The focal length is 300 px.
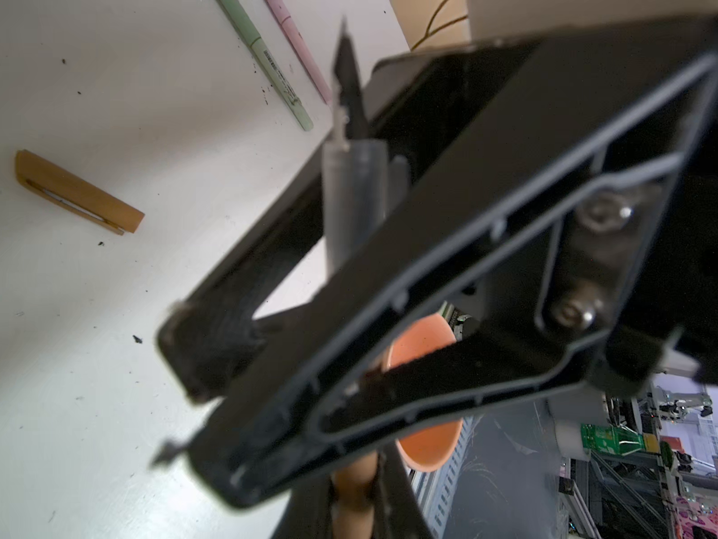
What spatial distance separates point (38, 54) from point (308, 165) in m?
0.217

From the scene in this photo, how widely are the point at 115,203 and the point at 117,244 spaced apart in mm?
22

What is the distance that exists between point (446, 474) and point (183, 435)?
30.8 cm

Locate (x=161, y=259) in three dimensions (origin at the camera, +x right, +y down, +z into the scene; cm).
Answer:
(-12.7, -0.6, 19.1)

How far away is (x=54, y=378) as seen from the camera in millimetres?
149

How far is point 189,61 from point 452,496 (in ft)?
1.603

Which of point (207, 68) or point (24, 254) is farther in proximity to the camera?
point (207, 68)

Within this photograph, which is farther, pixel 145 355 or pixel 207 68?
pixel 207 68

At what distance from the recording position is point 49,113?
0.164 m

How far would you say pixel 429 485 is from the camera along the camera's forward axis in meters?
0.337

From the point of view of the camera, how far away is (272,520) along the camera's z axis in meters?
0.214

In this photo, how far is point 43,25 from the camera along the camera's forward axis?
168mm

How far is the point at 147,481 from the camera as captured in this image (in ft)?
0.552

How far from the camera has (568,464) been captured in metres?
0.705

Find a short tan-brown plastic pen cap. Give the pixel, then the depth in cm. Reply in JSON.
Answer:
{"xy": [79, 191], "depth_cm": 16.0}

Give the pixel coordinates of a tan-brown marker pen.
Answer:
(354, 200)

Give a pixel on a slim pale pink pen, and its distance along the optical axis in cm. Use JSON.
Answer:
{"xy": [296, 46], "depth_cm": 30.3}

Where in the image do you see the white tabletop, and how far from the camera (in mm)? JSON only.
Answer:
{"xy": [40, 327], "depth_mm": 148}

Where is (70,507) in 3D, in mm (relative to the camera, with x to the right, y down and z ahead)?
(-143, 110, 145)

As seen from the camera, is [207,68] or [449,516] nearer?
[207,68]

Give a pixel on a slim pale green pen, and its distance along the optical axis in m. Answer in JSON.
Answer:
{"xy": [265, 61], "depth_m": 0.268}

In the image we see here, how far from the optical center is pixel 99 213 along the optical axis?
16.6 centimetres
